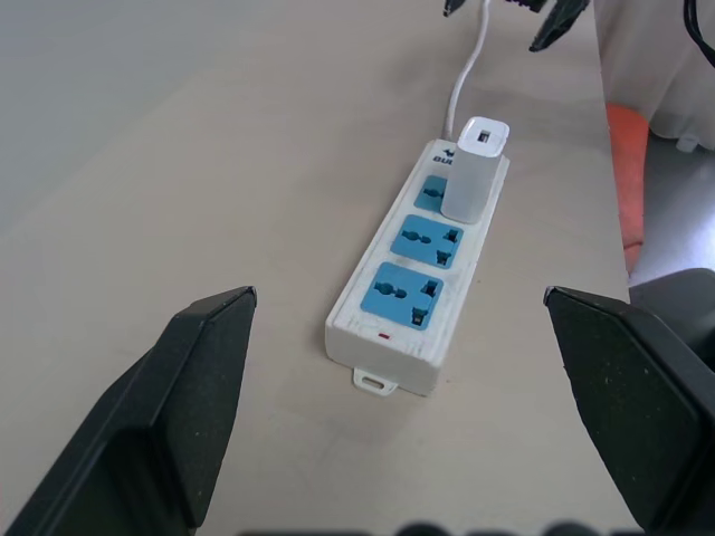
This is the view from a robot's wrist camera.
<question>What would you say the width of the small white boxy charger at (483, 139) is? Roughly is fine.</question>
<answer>2 centimeters</answer>
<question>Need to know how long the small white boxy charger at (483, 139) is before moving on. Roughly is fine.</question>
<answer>6 centimeters</answer>
